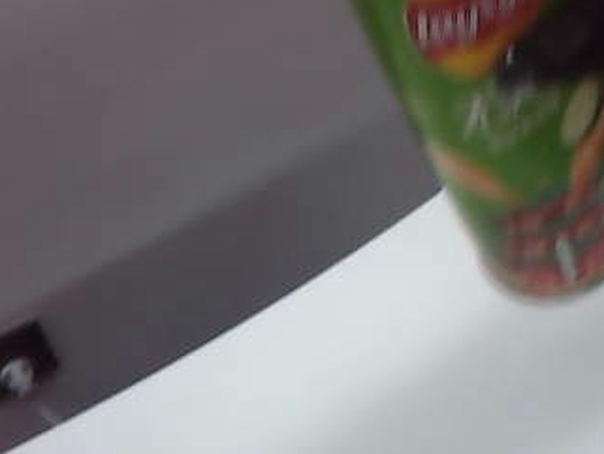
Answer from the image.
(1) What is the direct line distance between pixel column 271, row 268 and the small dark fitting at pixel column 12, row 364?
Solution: ~0.330 m
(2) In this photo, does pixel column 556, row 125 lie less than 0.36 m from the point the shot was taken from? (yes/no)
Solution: yes
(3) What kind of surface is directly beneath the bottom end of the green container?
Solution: A plain white surface
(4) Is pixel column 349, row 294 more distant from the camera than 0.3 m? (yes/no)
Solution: yes
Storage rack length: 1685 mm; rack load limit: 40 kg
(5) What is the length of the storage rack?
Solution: 1685 mm
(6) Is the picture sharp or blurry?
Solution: It is blurry, with the printing on the packaging smeared and hard to read.
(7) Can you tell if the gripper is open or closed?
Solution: No, the gripper's fingers can't be made out in this photo, so I can't tell.
